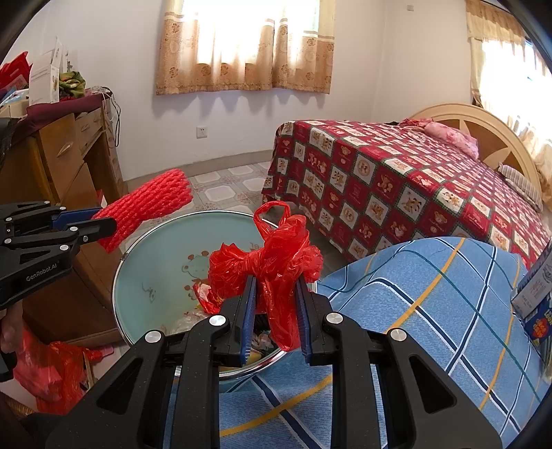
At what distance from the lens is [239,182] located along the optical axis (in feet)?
5.256

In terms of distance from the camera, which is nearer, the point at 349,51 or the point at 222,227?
the point at 222,227

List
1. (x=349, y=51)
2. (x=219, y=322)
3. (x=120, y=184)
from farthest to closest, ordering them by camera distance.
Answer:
(x=349, y=51)
(x=120, y=184)
(x=219, y=322)

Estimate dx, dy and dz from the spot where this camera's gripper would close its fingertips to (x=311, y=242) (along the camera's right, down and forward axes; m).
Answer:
(0.205, 0.049, 1.012)

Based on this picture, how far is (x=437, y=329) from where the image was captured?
0.473 ft

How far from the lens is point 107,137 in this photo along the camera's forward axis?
33.53 inches

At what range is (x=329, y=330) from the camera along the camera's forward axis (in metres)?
0.071

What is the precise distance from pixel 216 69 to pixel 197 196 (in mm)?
917

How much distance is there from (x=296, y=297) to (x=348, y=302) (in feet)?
0.408

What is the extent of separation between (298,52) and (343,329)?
2.016 meters

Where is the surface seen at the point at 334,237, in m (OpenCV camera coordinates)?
(0.261, 0.047, 0.879)

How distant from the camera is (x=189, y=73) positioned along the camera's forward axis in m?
1.087

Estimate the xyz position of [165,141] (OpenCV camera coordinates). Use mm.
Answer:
(-804, -634, 1363)

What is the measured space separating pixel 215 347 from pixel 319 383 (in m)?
0.102

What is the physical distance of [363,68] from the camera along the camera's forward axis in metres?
1.804

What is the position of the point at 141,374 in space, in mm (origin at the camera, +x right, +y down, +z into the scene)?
(-41, 46, 44)

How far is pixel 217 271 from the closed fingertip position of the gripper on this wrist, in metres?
0.039

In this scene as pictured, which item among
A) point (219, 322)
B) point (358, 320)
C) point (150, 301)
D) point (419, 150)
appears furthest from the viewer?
point (419, 150)

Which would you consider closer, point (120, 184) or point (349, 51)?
point (120, 184)

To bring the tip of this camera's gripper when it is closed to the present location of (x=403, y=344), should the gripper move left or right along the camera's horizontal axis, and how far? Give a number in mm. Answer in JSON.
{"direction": "right", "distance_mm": 45}

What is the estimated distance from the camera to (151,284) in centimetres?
25.3

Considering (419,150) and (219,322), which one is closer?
(219,322)

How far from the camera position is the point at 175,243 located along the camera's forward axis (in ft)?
0.935

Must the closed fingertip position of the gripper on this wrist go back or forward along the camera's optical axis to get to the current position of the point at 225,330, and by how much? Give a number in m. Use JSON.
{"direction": "back", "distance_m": 0.057}

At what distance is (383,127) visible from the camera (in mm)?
1104

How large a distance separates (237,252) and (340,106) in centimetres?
244.0

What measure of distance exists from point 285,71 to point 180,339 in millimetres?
1790
